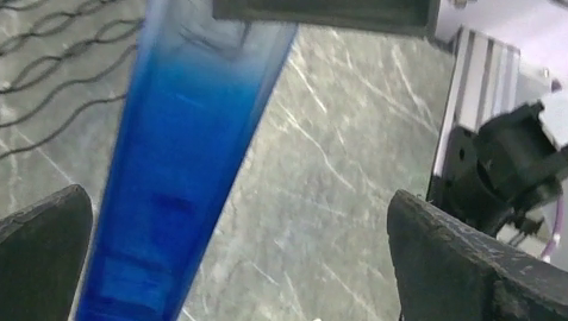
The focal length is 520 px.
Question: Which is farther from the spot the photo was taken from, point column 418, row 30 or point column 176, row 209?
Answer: Point column 176, row 209.

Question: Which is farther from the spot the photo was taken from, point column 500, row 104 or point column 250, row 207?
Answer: Point column 500, row 104.

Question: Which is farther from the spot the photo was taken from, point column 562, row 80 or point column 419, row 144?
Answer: Point column 562, row 80.

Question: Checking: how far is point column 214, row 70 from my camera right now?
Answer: 0.214 m.

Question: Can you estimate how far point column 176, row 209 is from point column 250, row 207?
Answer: 0.260 m.

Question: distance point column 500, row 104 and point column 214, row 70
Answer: 0.570 m.

